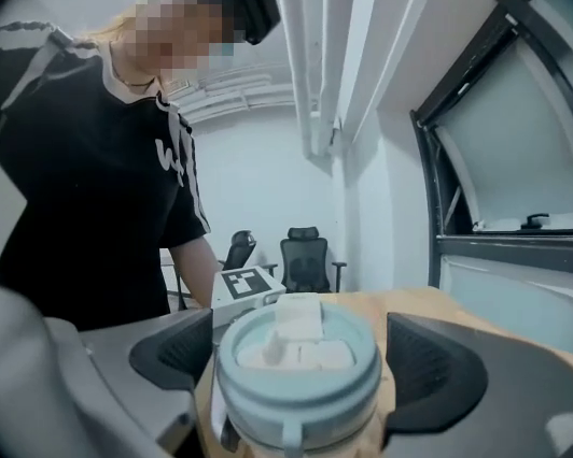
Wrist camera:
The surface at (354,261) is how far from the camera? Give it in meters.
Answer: 1.567
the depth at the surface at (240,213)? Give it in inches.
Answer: 84.8
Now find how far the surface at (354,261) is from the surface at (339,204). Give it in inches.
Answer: 23.9
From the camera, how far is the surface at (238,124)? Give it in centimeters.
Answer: 220.5
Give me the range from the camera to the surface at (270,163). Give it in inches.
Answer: 83.6
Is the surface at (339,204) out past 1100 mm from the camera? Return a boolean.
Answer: true
